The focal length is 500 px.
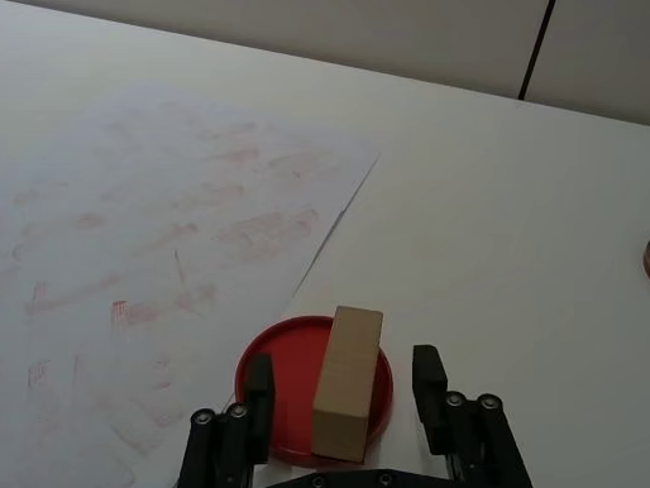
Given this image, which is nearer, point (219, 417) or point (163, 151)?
point (219, 417)

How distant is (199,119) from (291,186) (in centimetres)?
10.1

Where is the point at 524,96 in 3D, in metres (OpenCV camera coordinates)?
(0.163, -0.121, 0.405)

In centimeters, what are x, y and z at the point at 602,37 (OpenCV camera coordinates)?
(20.1, -15.0, 35.6)

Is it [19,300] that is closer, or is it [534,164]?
[19,300]

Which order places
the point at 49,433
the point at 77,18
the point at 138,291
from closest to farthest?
the point at 49,433 < the point at 138,291 < the point at 77,18

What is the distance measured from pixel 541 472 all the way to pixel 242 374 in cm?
12.7

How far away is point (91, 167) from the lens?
12.51 inches

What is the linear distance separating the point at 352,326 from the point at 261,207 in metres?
0.140

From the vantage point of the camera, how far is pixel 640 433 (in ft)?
0.683

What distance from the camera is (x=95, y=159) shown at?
0.323 m

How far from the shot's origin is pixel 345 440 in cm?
16.2

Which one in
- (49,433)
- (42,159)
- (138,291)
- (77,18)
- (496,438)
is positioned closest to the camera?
(496,438)

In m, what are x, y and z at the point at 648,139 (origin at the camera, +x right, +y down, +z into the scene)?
(0.241, -0.078, 0.366)

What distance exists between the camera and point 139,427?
0.199 meters

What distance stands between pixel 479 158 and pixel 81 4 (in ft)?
1.340

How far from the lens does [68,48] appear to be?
0.431 meters

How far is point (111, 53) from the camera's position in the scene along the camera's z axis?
42.6 cm

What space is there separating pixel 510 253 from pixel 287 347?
5.51 inches

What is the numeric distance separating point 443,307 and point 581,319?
70mm

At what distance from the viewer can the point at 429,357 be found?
0.177m

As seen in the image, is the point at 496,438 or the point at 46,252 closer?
the point at 496,438

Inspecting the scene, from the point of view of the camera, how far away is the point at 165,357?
0.223 metres
